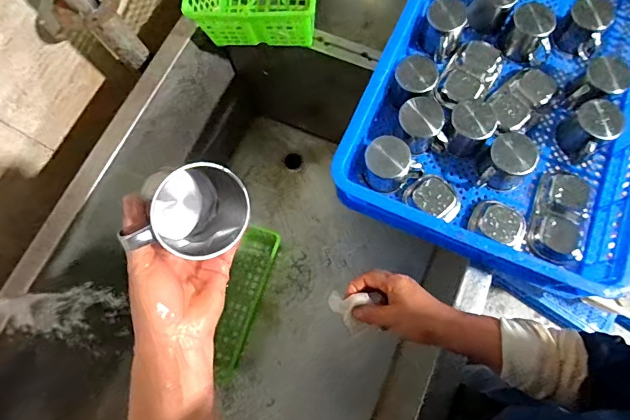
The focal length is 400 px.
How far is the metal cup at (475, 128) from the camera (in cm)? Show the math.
Opposite edges: (472, 99), (472, 155)
Real size ≈ 8.7 cm
Apparent size = 155 - 99 = 56 px
Distance = focal length · real size / apparent size = 400 · 8.7 / 56 = 62.1 cm
